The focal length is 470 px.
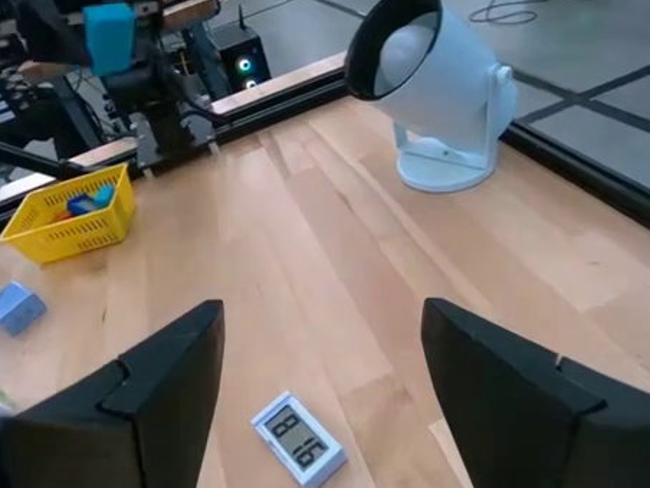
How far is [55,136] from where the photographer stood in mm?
1936

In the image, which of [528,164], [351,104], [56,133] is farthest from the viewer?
[56,133]

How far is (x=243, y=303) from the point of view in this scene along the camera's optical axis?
438 millimetres

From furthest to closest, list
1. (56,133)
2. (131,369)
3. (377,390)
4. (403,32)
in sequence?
(56,133) > (403,32) > (377,390) > (131,369)

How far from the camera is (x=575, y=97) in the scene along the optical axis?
218.4 centimetres

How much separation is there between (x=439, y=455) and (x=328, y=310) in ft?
0.493

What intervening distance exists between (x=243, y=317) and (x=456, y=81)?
0.922 ft

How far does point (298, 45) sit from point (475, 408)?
3.675m

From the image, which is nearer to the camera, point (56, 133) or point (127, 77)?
point (127, 77)

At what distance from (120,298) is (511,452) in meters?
0.480

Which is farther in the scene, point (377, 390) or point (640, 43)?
point (640, 43)

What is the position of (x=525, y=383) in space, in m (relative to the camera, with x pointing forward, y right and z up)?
(0.071, 0.029, -0.020)

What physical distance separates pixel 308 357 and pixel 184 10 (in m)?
1.721

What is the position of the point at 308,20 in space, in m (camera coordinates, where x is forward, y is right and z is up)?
(3.864, -0.143, 1.859)

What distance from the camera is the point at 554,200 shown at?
1.482 feet

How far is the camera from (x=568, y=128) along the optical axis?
2.015 metres

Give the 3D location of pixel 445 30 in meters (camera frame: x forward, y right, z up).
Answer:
(0.386, 0.097, 0.173)

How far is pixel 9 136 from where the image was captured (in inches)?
70.12

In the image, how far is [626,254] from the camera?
38.8 centimetres

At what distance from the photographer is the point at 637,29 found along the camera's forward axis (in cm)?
253.9

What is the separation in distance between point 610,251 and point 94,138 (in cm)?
195.6

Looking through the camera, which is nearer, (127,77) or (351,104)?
(127,77)

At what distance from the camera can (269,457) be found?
0.318m
